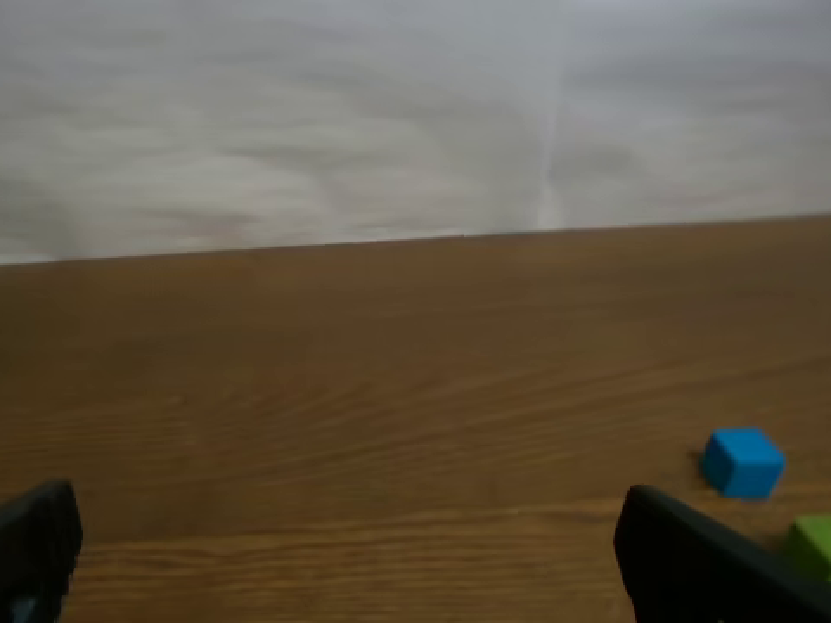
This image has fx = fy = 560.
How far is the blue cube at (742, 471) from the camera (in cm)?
31.8
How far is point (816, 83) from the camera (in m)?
0.584
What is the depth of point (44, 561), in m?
0.089
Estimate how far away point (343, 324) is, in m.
0.493
